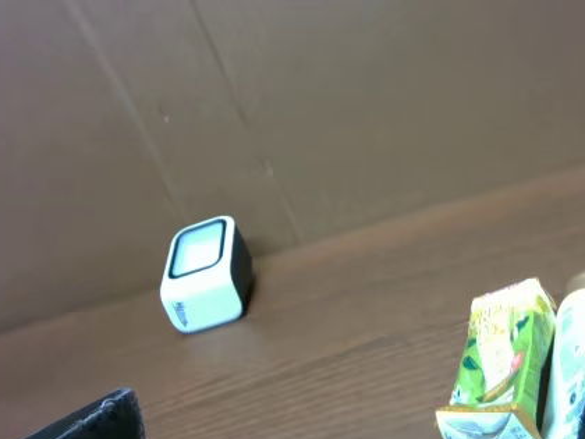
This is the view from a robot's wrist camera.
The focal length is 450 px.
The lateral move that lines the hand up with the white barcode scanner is seventeen centimetres to the left.
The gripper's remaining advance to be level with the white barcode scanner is thirty-eight centimetres.
